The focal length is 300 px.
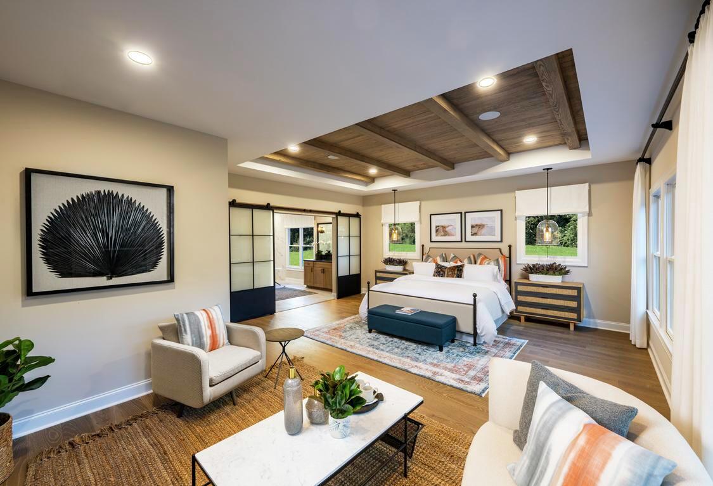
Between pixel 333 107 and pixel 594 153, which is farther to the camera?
pixel 594 153

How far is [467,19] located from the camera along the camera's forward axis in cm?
161

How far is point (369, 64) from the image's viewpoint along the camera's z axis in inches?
79.6

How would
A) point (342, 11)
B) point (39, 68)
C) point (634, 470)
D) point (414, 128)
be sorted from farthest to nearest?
point (414, 128)
point (39, 68)
point (342, 11)
point (634, 470)

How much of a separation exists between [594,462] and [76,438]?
3199mm

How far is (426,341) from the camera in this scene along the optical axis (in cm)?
394

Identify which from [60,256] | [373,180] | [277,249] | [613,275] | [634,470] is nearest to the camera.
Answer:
[634,470]

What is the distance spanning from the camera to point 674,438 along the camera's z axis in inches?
41.7

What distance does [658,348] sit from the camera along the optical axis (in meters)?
3.17

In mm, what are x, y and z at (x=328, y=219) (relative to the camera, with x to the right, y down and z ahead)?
(-829, -697, 8828)

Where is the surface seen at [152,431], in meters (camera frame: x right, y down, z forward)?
(-1.57, 1.46, 2.29)

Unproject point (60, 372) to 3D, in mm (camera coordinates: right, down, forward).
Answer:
(-2406, 1051, 2414)

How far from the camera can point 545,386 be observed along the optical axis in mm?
1339

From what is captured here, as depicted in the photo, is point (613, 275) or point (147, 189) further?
point (613, 275)

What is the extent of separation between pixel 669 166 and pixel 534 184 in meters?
2.74

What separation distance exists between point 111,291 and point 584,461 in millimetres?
3428

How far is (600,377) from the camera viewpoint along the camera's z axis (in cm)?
313

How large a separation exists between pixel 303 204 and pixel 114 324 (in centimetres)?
428

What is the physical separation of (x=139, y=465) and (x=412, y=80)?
3268 mm

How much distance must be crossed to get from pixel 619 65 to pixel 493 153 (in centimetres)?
256

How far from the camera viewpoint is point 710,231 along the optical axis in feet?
4.18

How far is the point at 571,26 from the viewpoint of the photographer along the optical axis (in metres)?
1.65
